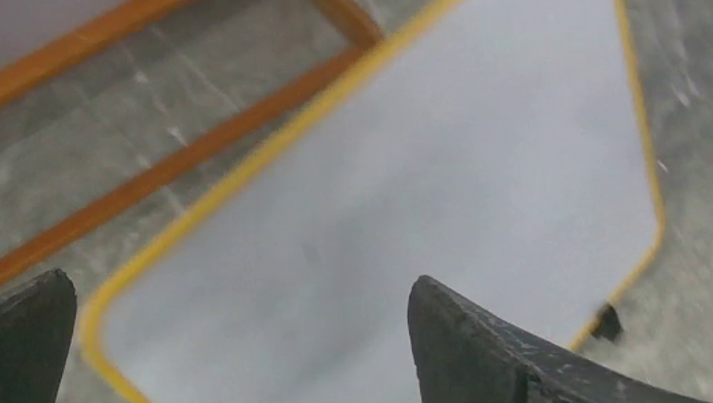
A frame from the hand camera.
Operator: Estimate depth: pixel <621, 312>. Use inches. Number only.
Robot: 19.4
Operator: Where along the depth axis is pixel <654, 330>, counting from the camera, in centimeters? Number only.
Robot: 48.8
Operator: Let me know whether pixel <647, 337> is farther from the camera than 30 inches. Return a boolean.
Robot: false
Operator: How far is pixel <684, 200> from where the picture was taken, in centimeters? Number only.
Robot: 53.9
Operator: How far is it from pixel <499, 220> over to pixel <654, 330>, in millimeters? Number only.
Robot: 210
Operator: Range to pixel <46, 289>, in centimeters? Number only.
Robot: 12.0
